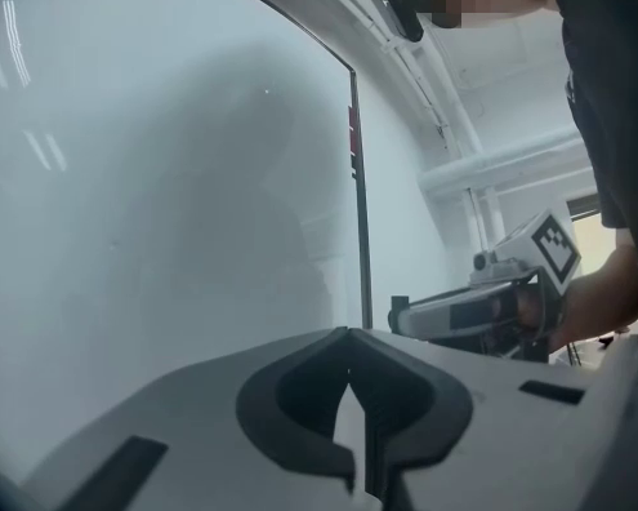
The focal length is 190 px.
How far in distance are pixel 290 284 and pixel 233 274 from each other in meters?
0.057

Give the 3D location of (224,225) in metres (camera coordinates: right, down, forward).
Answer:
(-0.082, -0.025, 0.163)

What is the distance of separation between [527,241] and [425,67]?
6.203 ft

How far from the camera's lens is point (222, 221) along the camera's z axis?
6.34 inches

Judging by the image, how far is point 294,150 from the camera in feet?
0.717

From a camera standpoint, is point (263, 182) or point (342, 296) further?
point (342, 296)

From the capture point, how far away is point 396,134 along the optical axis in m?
1.249

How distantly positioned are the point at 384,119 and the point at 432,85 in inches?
27.33

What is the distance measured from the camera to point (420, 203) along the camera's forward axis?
134.2 centimetres

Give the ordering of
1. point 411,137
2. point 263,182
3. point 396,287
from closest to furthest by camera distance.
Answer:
point 263,182 → point 396,287 → point 411,137

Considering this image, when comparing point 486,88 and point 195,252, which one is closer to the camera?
point 195,252

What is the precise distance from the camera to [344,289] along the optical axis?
24.6 centimetres

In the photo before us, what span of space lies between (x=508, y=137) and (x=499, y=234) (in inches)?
36.33

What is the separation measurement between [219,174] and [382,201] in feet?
3.023

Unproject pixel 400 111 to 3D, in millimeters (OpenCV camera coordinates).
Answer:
(727, -1339, 1414)

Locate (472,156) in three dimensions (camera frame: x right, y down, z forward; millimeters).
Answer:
(1120, -715, 1050)

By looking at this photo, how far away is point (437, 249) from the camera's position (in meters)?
1.458

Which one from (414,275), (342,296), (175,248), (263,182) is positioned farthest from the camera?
(414,275)

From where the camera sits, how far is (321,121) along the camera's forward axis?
0.258 metres

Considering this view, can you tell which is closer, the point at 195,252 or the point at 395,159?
the point at 195,252

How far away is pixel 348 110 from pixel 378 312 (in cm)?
75.9

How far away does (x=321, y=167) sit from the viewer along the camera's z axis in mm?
246

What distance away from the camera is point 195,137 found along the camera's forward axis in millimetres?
146
